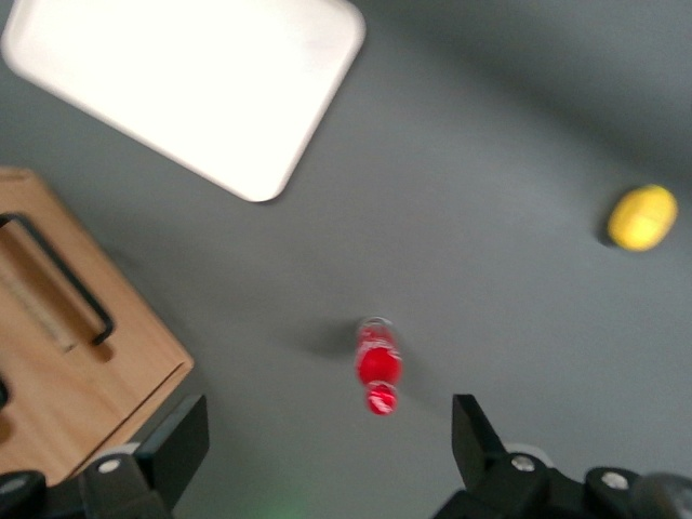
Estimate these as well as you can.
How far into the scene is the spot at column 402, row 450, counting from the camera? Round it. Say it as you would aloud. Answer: Sixty-four centimetres.
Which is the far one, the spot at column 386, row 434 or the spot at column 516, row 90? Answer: The spot at column 386, row 434.
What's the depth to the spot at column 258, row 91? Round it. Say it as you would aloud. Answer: Fifty-three centimetres.
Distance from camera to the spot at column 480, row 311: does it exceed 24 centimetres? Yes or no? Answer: Yes.
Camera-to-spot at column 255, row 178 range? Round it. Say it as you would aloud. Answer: Fifty-five centimetres.
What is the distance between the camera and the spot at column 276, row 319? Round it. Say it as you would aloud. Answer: Sixty centimetres.
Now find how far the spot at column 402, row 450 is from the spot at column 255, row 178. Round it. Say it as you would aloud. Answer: Forty-six centimetres.
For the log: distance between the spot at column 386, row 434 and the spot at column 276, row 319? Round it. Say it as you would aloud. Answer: Twenty-four centimetres.
